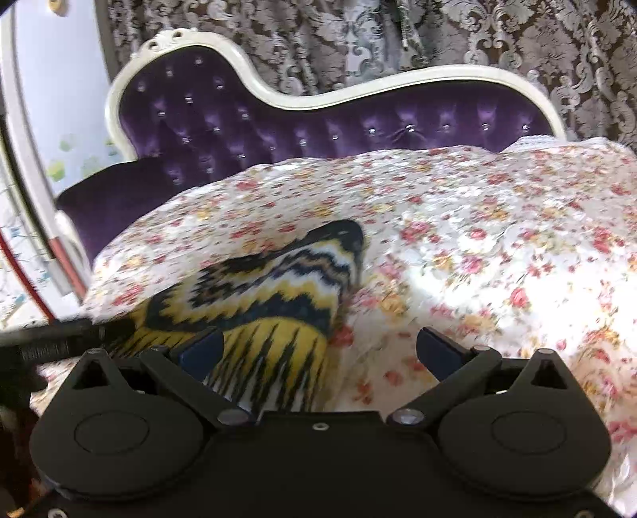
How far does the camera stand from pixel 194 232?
0.489 meters

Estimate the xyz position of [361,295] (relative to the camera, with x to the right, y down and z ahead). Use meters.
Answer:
(0.035, 0.030, 0.261)

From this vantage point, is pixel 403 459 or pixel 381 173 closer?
pixel 403 459

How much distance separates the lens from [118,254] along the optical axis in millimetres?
529

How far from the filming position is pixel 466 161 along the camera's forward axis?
0.513m

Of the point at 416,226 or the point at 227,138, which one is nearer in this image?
the point at 416,226

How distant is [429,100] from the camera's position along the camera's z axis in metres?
0.590

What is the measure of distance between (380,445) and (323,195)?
475mm

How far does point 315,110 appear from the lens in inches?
28.30

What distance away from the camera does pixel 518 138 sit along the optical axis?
0.538 m

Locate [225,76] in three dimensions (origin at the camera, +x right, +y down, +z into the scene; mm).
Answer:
(-285, -544, 716)

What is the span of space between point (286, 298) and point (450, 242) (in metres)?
0.204

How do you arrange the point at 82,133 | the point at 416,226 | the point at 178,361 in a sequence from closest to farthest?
the point at 178,361 < the point at 416,226 < the point at 82,133

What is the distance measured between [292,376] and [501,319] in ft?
0.655

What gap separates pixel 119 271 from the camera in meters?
0.416

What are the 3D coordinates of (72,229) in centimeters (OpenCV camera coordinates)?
(-64.9, -8.5, 56.5)

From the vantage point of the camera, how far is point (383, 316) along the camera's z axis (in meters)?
0.239

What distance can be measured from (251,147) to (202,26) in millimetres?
477

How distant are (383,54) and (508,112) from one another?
1.074ft

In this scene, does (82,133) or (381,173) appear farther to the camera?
(82,133)

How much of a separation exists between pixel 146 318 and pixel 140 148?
29.92 inches

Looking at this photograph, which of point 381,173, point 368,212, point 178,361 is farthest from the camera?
point 381,173

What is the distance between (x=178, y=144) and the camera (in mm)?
773
